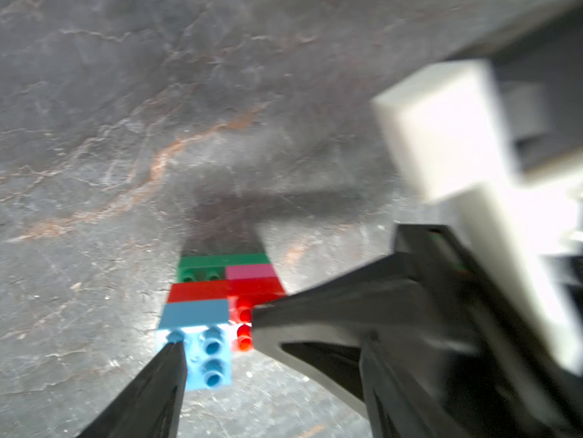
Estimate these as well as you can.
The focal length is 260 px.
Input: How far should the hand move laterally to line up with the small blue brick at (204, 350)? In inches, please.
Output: From here, 1.1 in left.
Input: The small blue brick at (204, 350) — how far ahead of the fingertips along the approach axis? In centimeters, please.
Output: About 1.3 cm.
